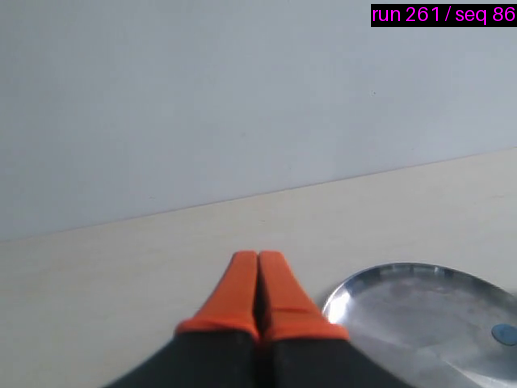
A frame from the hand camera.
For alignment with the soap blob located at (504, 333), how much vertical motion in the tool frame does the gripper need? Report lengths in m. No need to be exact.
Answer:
Down: 0.25 metres
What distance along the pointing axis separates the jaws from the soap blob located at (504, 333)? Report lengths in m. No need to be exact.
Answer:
About 0.26 metres
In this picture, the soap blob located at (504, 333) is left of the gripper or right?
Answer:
Right
